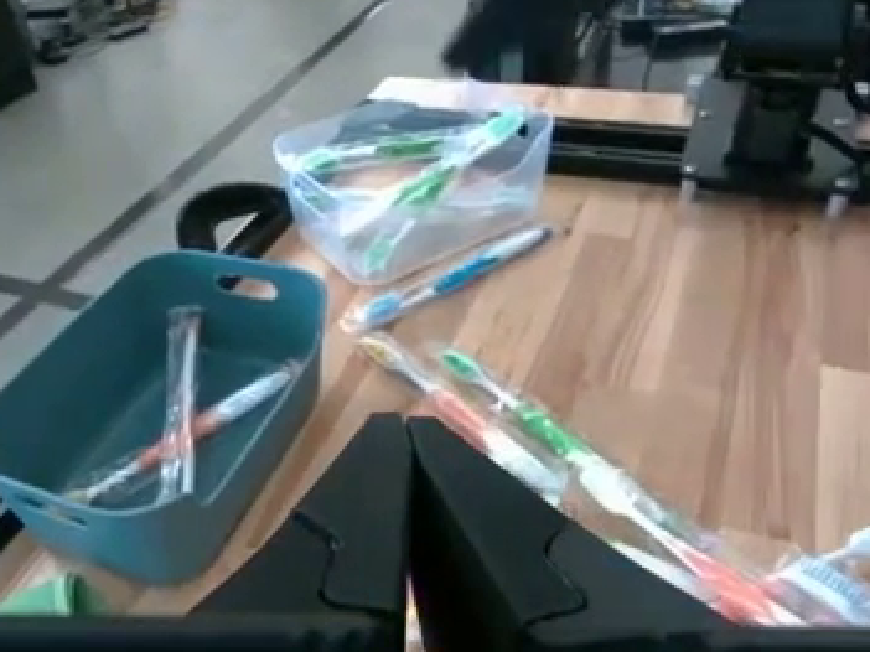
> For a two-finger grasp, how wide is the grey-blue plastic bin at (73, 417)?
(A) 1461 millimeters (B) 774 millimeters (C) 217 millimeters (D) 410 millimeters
C
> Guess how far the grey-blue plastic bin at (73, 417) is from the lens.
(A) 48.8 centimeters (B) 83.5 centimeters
A
